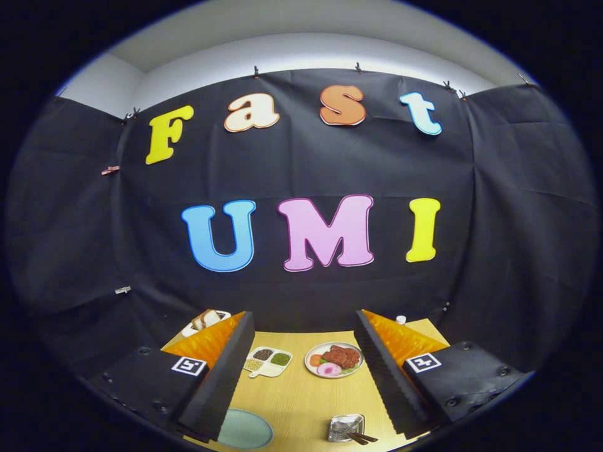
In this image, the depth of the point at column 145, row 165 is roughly 74.3 centimetres.
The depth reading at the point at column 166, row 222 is 79.1 centimetres.
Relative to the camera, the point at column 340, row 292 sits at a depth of 81.7 centimetres.
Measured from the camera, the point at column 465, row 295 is 76.6 centimetres away.
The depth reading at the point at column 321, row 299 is 82.3 centimetres.
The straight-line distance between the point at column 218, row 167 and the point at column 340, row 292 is 77.3 centimetres.
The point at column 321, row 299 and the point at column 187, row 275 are 62.9 centimetres apart.
